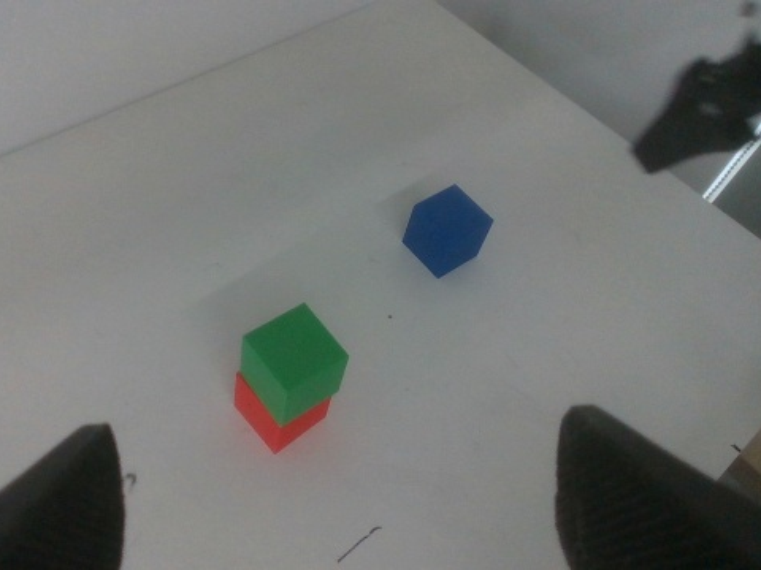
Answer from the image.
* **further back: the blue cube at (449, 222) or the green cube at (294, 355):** the blue cube
